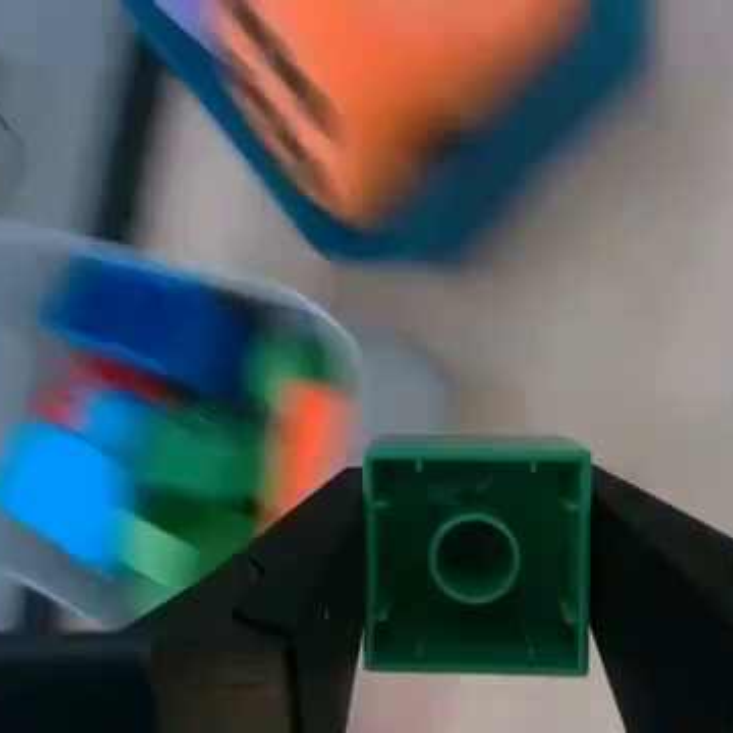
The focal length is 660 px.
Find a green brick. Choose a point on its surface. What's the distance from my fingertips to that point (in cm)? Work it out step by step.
Where the fingertips would meet: at (461, 488), depth: about 11.0 cm
Green brick: at (473, 499), depth: about 9.1 cm
Ahead = object depth - fingertip depth = 9.1 - 11.0 = -1.9 cm
Right of the fingertips: about 0.0 cm
Down from the fingertips: about -0.2 cm
Distance = sqrt(ahead^2 + right^2 + down^2) = sqrt((-1.9)^2 + 0.0^2 + (-0.2)^2) = 1.9 cm
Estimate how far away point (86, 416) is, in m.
0.23
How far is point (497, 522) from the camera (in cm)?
8.8
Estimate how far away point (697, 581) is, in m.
0.07
